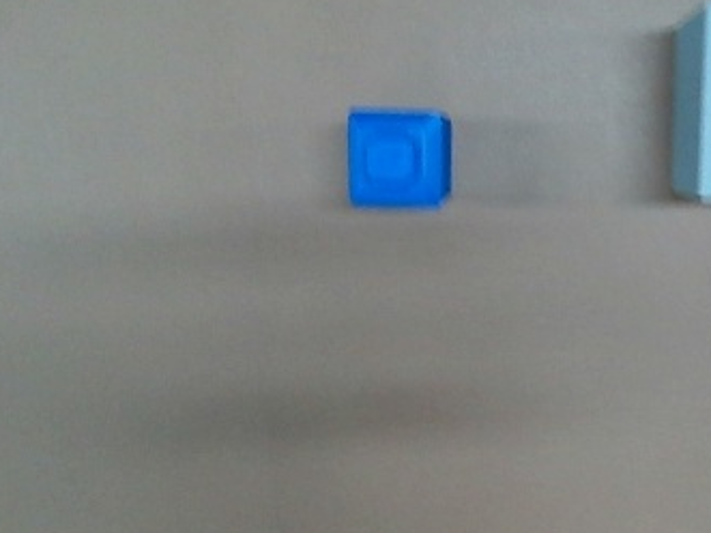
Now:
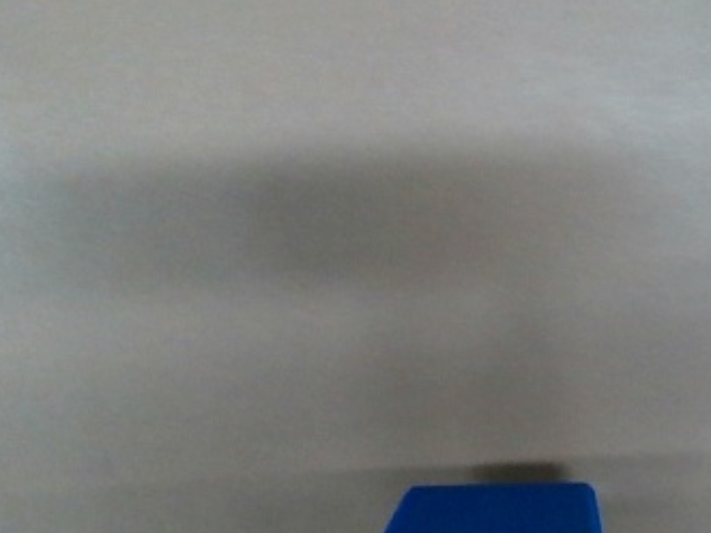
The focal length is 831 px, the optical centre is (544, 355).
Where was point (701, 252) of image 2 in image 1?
[540, 35]
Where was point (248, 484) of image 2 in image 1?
[325, 141]
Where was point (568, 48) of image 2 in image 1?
out of view
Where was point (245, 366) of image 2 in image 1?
[328, 82]
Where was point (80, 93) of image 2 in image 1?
out of view
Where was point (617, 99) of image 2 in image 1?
out of view
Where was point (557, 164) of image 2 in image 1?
out of view
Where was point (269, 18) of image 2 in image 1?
out of view
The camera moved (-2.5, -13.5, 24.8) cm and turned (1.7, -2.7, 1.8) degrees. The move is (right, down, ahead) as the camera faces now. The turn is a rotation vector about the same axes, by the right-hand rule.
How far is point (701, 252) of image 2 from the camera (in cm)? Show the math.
In image 1: (540, 35)
Lens distortion: small
Without the rotation = (540, 35) rotated by (-1.7, 2.7, -1.8) degrees = (569, 62)
Disparity in y = 62 − 252 = -190 px
Pixels from centre = 62 − 355 = -293 px
Depth = (focal length × move down − pixels from centre × move ahead) / disparity = (831 × (-13.5) − (-293) × 24.8) / (-190) = (-11218.5 − (-7266.4)) / (-190) = -3952.1 / (-190) = 20.8 cm
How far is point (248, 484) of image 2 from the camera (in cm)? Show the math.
In image 1: (325, 141)
Lens distortion: small
Without the rotation = (325, 141) rotated by (-1.7, 2.7, -1.8) degrees = (362, 176)
Disparity in y = 176 − 484 = -308 px
Pixels from centre = 176 − 355 = -179 px
Depth = (focal length × move down − pixels from centre × move ahead) / disparity = (831 × (-13.5) − (-179) × 24.8) / (-308) = (-11218.5 − (-4439.2)) / (-308) = -6779.3 / (-308) = 22.0 cm
